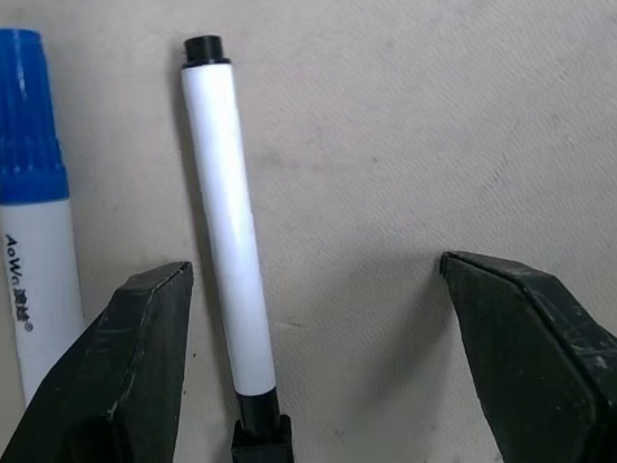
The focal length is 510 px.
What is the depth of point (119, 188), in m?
0.103
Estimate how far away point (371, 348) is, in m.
0.108
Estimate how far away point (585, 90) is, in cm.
9.9
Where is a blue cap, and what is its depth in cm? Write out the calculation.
Pixel: (29, 170)
Edge pixels: (23, 30), (32, 202)
Size in the image = sqrt((32 - 23)^2 + (202 - 30)^2) = 172 px
True size ≈ 3.0 cm
Depth = focal length * true size / size in the image = 510 * 3.0 / 172 = 8.9 cm
